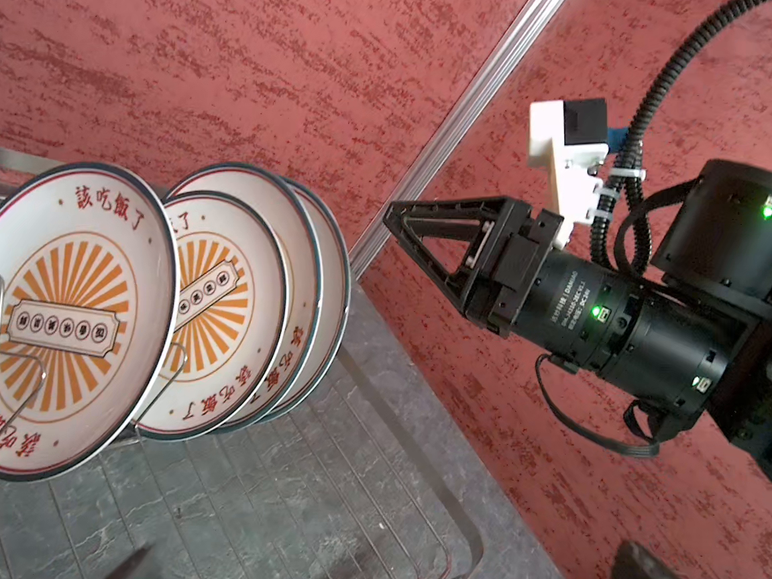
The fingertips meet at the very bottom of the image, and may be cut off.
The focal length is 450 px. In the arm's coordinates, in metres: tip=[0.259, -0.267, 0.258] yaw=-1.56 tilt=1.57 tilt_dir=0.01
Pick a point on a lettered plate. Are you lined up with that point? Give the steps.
Lettered plate: pixel (49, 354)
Spot straight below the gripper: below the image
Error right in the image ≈ -0.125 m
Error up in the image ≈ 0.177 m
Image right, in the arm's axes = (cos(yaw), sin(yaw)) = (cos(-1.56), sin(-1.56)) = (0.011, -1.000)
Image up, in the arm's axes = (-sin(yaw), cos(yaw)) = (1.000, 0.011)
Move = error right × image right + error up × image up = -0.125 × (0.011, -1.000) + 0.177 × (1.000, 0.011) = (0.176, 0.127) m
Target = tip + move = (0.259, -0.267) + (0.176, 0.127) = (0.435, -0.140) m
Distance to move = √(0.176² + 0.127²) = 0.217 m
Lined up (within 0.02 m)? 0.217 ≥ 0.02, so no
